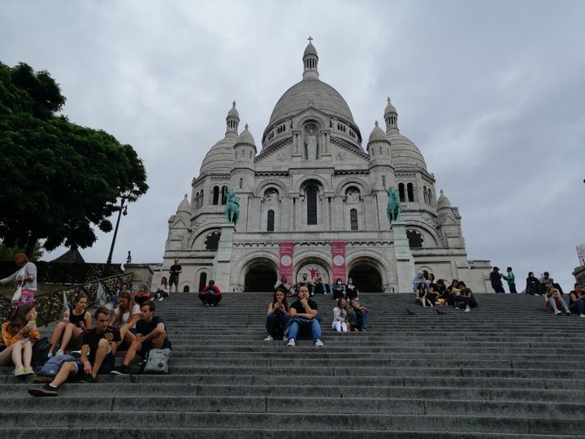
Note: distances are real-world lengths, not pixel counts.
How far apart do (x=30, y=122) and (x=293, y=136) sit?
2001 centimetres

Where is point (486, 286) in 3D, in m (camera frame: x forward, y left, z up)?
(29.92, -14.11, -4.88)

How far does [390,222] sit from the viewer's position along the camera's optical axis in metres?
28.0

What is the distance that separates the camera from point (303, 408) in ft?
17.4

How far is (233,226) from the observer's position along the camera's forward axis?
87.4 ft

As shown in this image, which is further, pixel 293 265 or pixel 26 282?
pixel 293 265

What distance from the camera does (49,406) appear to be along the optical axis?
5449mm

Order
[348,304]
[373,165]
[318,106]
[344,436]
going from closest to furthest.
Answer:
1. [344,436]
2. [348,304]
3. [373,165]
4. [318,106]

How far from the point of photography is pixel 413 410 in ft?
17.1

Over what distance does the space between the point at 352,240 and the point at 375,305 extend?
38.1 feet

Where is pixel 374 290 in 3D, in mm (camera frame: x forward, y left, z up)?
(28484, -5716, -4927)

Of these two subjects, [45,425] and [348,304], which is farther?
[348,304]

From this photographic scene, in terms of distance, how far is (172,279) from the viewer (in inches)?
739

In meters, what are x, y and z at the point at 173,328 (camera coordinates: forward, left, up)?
(10.59, 3.07, -2.79)

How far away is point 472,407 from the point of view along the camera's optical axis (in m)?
5.24

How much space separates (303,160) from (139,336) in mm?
27785

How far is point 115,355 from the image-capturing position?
7.13 meters

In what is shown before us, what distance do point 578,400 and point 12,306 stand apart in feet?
35.1

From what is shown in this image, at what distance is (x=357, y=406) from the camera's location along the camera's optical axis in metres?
5.30

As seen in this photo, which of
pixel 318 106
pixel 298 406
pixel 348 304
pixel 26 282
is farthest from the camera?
pixel 318 106

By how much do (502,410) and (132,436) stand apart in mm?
4494

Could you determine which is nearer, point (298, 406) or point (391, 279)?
point (298, 406)

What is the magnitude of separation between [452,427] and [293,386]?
82.9 inches
